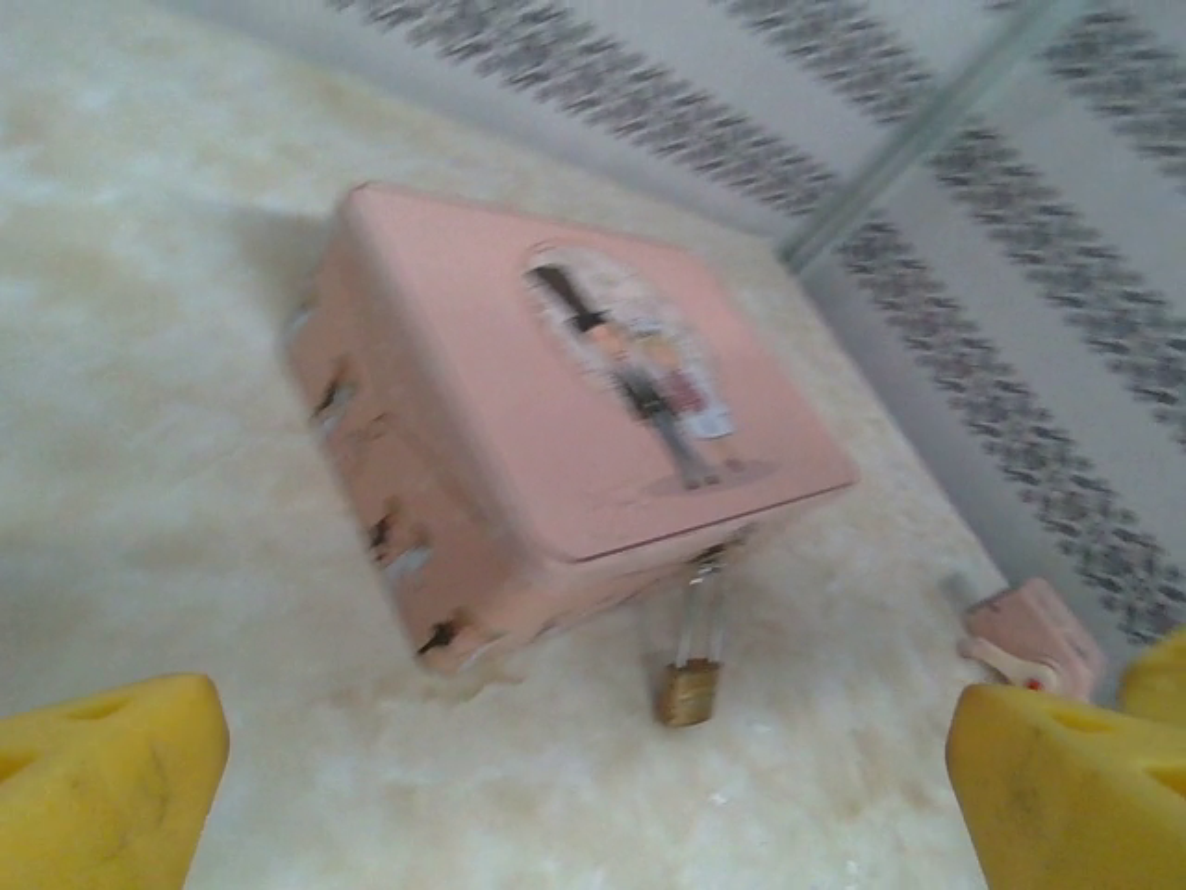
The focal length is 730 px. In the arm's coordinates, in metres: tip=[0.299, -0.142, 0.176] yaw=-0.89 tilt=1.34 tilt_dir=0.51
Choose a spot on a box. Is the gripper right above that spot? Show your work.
Box: pixel (482, 390)
Going straight down, the gripper lands: below the picture
Gap right in the picture ≈ 0.009 m
Gap up in the picture ≈ 0.152 m
Picture right, in the arm's axes = (cos(yaw), sin(yaw)) = (cos(-0.89), sin(-0.89)) = (0.629, -0.777)
Picture up, in the arm's axes = (-sin(yaw), cos(yaw)) = (0.777, 0.629)
Move = gap right · picture right + gap up · picture up = 0.009 · (0.629, -0.777) + 0.152 · (0.777, 0.629) = (0.124, 0.089) m
New position = tip + move = (0.299, -0.142) + (0.124, 0.089) = (0.423, -0.053) m
Distance to move = √(0.124² + 0.089²) = 0.153 m
Lined up (within 0.02 m)? 0.153 ≥ 0.02, so no
